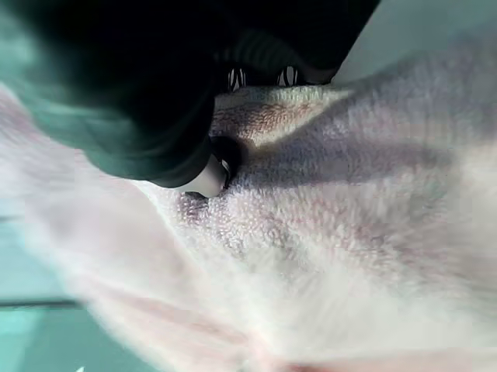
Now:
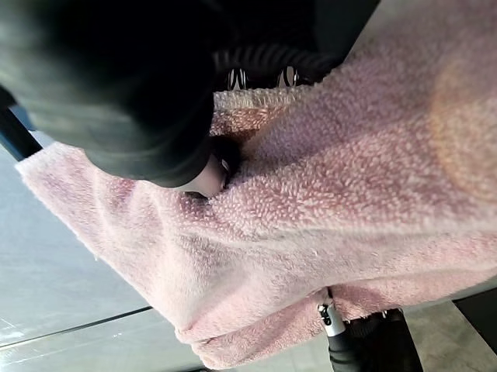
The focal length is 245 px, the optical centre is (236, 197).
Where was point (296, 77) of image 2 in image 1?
moved
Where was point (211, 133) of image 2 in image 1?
moved
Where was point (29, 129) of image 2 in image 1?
out of view
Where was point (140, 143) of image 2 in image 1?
on the gripper
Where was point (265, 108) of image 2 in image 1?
moved
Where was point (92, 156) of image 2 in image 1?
on the gripper
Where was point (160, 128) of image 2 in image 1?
on the gripper
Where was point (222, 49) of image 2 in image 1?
on the gripper
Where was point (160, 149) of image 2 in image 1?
on the gripper
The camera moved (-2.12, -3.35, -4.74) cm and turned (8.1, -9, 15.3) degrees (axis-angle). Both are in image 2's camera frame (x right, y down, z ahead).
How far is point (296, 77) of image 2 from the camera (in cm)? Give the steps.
Same point in image 1: it moved, so can't triangulate
Depth ≈ 9.7 cm
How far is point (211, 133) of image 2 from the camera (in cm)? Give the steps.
Same point in image 1: it moved, so can't triangulate
Depth ≈ 8.9 cm
